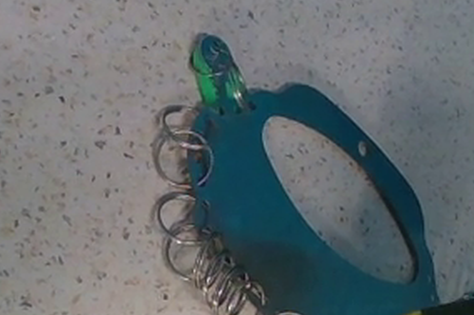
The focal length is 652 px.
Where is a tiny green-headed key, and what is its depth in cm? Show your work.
Pixel: (218, 76)
Endpoints: (206, 35), (229, 112)
Span in pixels = √((229 − 206)² + (112 − 35)²) = 80 px
Real span ≈ 3.6 cm
Depth = focal length × real span ÷ span in pixels = 652 × 3.6 ÷ 80 = 29.3 cm
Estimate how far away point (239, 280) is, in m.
0.260
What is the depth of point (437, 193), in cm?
35.6
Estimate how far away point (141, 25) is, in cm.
26.3
